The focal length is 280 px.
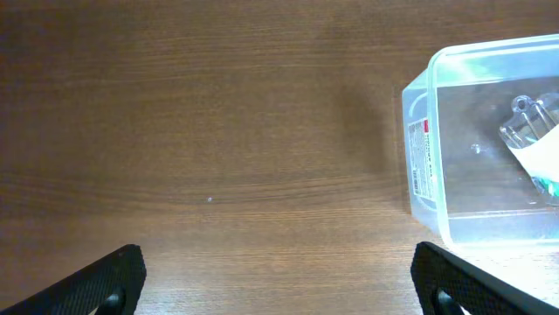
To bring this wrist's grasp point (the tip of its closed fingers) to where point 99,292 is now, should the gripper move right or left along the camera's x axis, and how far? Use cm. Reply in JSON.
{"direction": "left", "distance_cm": 4.6}

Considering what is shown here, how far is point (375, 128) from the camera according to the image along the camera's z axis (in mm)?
353

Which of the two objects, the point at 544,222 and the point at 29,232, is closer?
the point at 544,222

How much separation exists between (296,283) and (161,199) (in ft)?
0.67

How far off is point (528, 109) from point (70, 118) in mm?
585

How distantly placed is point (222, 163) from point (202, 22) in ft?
0.61

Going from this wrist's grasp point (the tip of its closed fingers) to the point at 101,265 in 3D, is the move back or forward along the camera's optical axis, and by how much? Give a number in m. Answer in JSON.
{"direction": "back", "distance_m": 0.020}

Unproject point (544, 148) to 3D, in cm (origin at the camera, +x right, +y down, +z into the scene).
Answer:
(30.3, -1.1, 32.2)

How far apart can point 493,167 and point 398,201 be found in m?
0.12

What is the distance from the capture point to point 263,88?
0.36 m

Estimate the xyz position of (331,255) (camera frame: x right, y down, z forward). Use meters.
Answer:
(0.063, 0.122, 0.353)

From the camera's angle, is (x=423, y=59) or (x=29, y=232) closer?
(x=423, y=59)

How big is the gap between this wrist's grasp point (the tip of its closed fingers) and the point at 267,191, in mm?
264

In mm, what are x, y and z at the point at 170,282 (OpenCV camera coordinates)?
(-142, 160, 364)

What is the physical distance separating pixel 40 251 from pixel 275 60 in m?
0.40

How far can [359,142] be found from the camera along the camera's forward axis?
0.35 meters

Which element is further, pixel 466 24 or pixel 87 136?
pixel 87 136

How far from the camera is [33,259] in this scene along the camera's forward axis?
376 millimetres

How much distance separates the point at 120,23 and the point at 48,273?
13.66 inches

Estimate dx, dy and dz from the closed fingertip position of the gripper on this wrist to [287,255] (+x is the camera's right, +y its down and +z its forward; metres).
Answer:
(0.010, 0.088, 0.261)

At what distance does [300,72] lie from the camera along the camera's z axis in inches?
14.15

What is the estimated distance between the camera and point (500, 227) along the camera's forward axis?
1.117 ft

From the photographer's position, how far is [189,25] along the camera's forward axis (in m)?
0.37

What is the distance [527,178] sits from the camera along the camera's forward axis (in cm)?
34.0

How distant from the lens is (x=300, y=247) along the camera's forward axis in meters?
0.36
